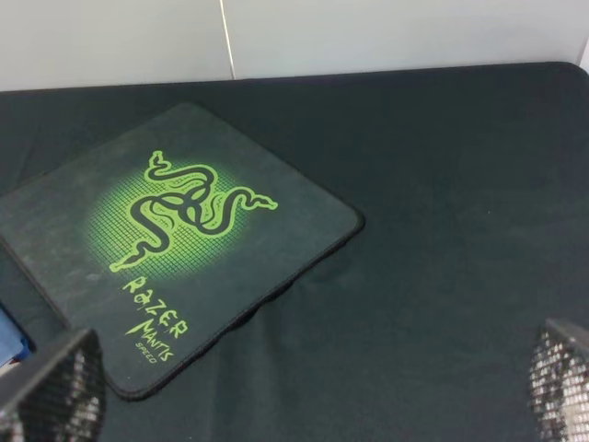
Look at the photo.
In the real scene, the spot at pixel [235, 337] and the spot at pixel [339, 242] are separated by 121 millimetres, point to point.
Taking depth into account, the spot at pixel [314, 244] and the spot at pixel [348, 239] are 30 millimetres apart.
With the spot at pixel [272, 192] set to zero depth, the spot at pixel [219, 49] sits at 114 millimetres.
The spot at pixel [306, 19] lies at a distance from the spot at pixel [219, 49] of about 103 millimetres.
Comparing the spot at pixel [314, 244] and the spot at pixel [306, 19], the more distant object is the spot at pixel [306, 19].
The camera is separated from the spot at pixel [339, 242] by 477 millimetres.
The camera is separated from the spot at pixel [348, 239] by 480 millimetres.
